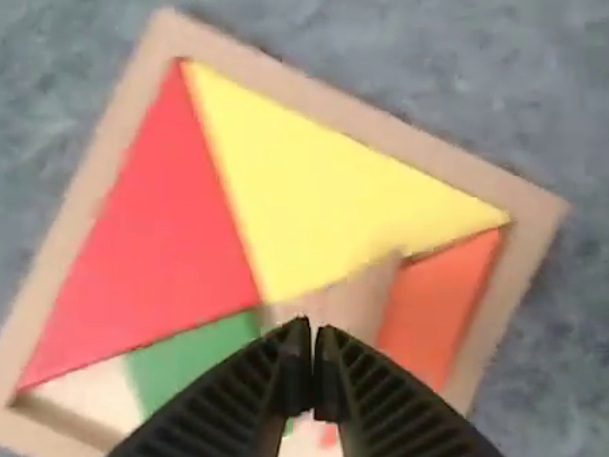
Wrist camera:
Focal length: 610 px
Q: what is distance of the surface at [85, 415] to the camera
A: 173 mm
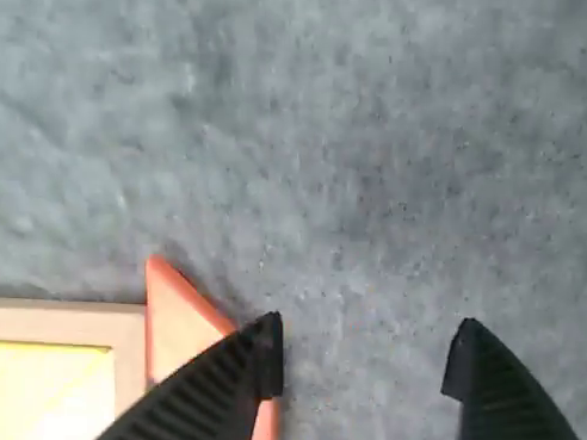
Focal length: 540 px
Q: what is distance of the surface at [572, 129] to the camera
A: 150 mm
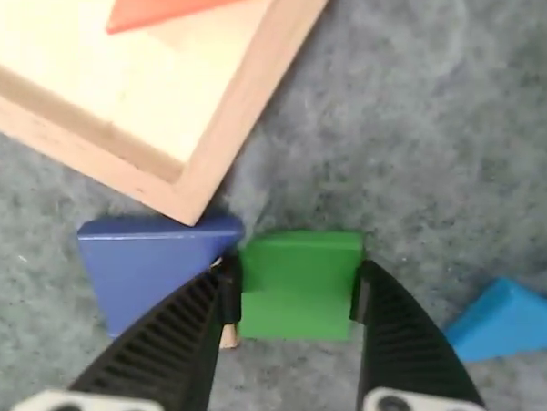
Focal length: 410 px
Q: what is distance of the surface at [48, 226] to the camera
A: 121 mm
